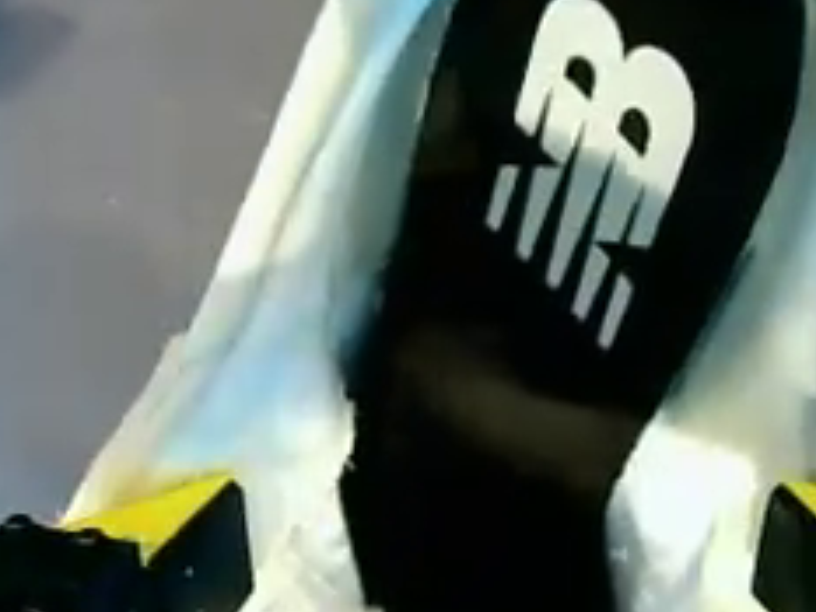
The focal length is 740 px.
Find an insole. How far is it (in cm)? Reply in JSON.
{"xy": [516, 368], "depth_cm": 13.4}
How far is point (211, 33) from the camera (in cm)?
16.2
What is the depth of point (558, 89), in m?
0.115
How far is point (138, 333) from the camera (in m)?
0.192
